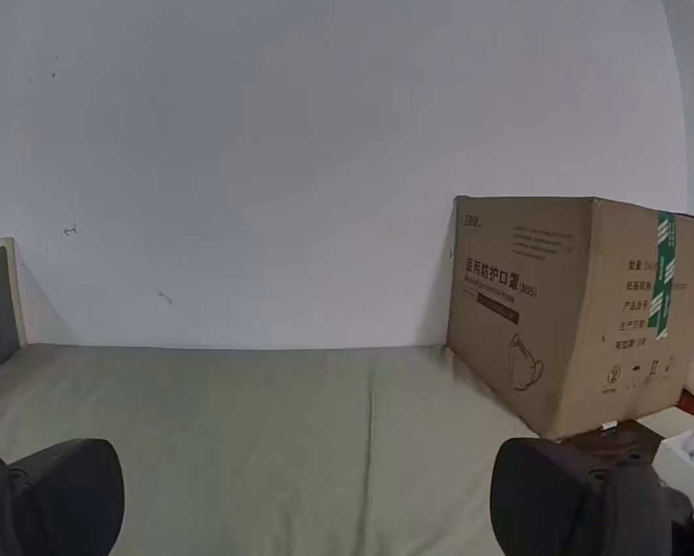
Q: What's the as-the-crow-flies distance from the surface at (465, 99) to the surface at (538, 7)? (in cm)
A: about 55.7 centimetres
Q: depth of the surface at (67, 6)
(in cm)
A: about 79.4 centimetres
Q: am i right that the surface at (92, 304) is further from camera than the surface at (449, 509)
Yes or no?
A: yes
